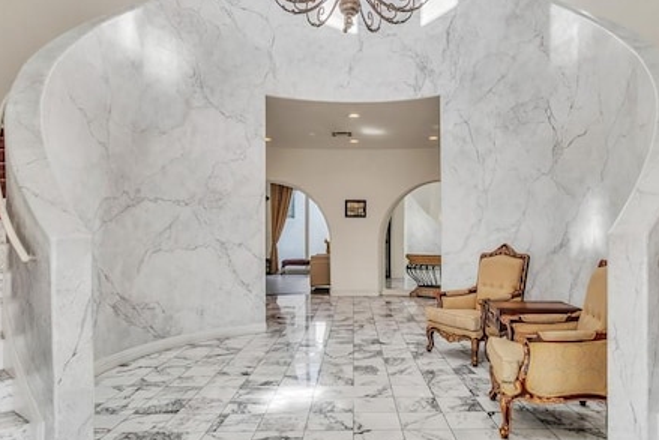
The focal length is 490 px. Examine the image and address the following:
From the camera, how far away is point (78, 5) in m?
6.64

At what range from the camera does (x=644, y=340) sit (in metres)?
2.51

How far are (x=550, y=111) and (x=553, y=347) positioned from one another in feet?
10.8

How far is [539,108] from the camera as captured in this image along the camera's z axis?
573 cm

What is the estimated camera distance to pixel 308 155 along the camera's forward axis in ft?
34.9

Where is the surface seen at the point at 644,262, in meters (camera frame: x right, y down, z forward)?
(1.65, 0.22, 2.48)

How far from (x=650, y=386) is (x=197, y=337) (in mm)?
5177

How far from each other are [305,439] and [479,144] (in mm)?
4556

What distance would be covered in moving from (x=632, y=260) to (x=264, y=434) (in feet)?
8.71

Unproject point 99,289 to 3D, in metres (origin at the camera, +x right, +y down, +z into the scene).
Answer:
(-2.36, 0.70, 5.19)

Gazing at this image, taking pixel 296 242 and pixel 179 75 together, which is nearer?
pixel 179 75

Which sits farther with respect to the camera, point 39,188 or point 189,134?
point 189,134

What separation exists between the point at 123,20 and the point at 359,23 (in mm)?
3232

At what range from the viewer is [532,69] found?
579 centimetres

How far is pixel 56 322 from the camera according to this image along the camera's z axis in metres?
2.56

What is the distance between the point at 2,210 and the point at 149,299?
3.36 meters

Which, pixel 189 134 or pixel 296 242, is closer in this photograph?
pixel 189 134

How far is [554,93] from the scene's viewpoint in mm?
5500

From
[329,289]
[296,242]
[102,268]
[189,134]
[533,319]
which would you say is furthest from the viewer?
[296,242]

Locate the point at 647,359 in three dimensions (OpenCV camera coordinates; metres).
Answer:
(1.66, 0.73, 2.51)

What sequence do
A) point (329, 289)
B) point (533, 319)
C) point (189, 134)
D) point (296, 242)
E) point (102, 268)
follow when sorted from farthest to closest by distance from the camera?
1. point (296, 242)
2. point (329, 289)
3. point (189, 134)
4. point (102, 268)
5. point (533, 319)

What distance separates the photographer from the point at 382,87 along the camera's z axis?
279 inches

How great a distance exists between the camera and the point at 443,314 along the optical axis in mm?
5700
